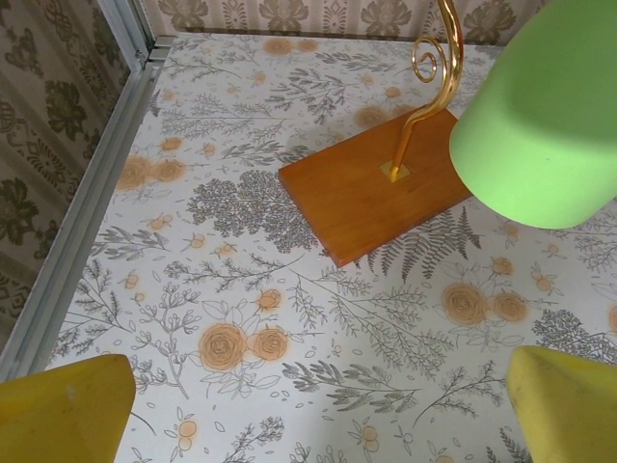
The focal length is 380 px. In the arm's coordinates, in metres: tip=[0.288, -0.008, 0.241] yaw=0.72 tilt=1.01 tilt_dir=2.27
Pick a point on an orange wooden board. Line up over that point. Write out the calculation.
Orange wooden board: pixel (371, 193)
Going straight down, the gripper lands at: (311, 435)
Error right in the picture ≈ 0.061 m
Error up in the picture ≈ 0.212 m
Picture right, in the arm's axes = (cos(yaw), sin(yaw)) = (cos(0.72), sin(0.72)) = (0.752, 0.659)
Picture up, in the arm's axes = (-sin(yaw), cos(yaw)) = (-0.659, 0.752)
Move = error right × picture right + error up × picture up = 0.061 × (0.752, 0.659) + 0.212 × (-0.659, 0.752) = (-0.094, 0.200) m
Goal = tip + move = (0.288, -0.008) + (-0.094, 0.200) = (0.194, 0.192) m
Length of the move = √((-0.094)² + 0.200²) = 0.221 m
Lined up before the move (within 0.02 m)? 0.221 ≥ 0.02, so no
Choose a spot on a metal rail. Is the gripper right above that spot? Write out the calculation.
Metal rail: pixel (87, 203)
Going straight down, the gripper lands at: (311, 435)
Error right in the picture ≈ -0.245 m
Error up in the picture ≈ 0.227 m
Picture right, in the arm's axes = (cos(yaw), sin(yaw)) = (cos(0.72), sin(0.72)) = (0.752, 0.659)
Picture up, in the arm's axes = (-sin(yaw), cos(yaw)) = (-0.659, 0.752)
Move = error right × picture right + error up × picture up = -0.245 × (0.752, 0.659) + 0.227 × (-0.659, 0.752) = (-0.334, 0.009) m
Goal = tip + move = (0.288, -0.008) + (-0.334, 0.009) = (-0.046, 0.001) m
Length of the move = √((-0.334)² + 0.009²) = 0.334 m
Lined up (within 0.02 m)? 0.334 ≥ 0.02, so no
